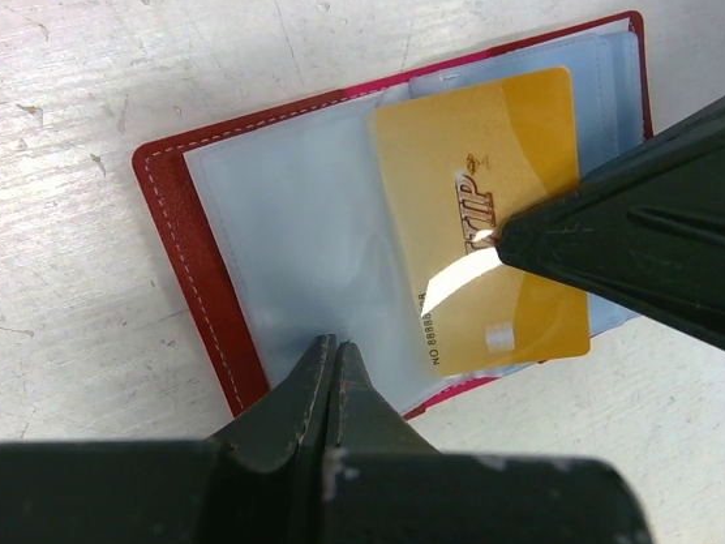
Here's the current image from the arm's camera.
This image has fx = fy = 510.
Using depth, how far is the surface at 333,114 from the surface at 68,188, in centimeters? 6.9 cm
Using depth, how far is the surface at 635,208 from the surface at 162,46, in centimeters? 12.1 cm
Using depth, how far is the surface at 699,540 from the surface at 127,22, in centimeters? 31.6 cm
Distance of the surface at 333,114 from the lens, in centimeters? 14.0 cm
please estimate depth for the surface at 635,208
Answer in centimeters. 12.6 cm
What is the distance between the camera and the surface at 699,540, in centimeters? 24.5 cm
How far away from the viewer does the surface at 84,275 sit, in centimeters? 12.8 cm
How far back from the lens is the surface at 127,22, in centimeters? 12.1 cm
